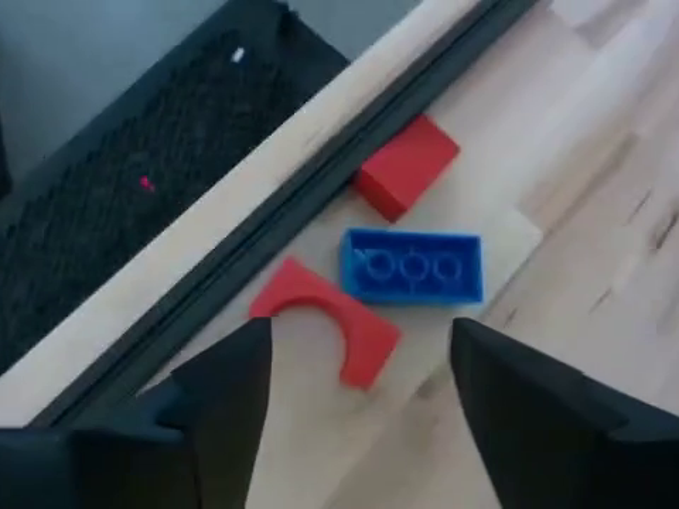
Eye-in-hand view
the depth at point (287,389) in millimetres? 212
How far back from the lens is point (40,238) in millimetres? 460
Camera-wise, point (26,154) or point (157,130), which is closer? point (157,130)
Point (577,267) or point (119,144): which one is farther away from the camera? point (119,144)
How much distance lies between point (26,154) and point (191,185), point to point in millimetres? 786
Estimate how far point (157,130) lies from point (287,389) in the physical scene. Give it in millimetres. 396
